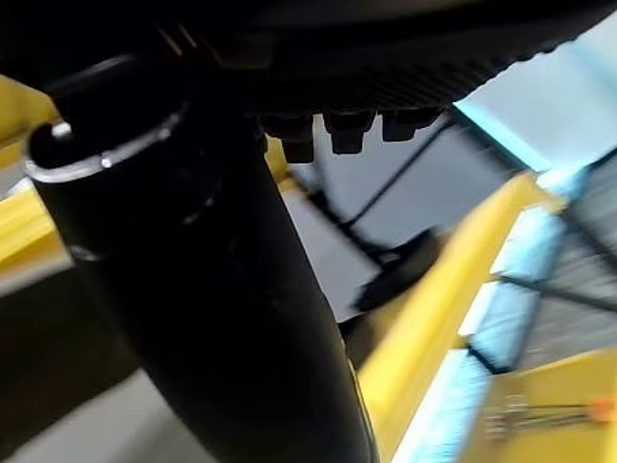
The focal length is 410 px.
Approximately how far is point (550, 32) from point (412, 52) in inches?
0.64

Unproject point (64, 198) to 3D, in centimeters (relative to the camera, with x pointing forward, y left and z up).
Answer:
(5.3, 3.1, 0.4)

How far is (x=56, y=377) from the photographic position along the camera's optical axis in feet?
0.63

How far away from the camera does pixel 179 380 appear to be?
0.07 metres

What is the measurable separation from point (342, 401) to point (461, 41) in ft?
0.21

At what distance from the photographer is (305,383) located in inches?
2.80

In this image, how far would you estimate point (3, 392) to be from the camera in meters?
0.18

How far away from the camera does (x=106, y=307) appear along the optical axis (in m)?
0.06

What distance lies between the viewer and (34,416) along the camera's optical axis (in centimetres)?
19.2

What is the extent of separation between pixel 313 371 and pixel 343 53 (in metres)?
0.05

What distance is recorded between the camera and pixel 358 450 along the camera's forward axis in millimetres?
84

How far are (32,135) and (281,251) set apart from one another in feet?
0.12

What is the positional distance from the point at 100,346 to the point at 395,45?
0.20 meters

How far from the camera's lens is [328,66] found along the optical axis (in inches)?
2.29

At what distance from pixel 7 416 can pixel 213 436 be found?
172 millimetres

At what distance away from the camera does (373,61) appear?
57 millimetres

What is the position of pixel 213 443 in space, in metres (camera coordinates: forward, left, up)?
(0.073, 0.017, -0.039)

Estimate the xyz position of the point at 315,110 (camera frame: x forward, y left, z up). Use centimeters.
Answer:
(7.0, -0.1, 2.0)
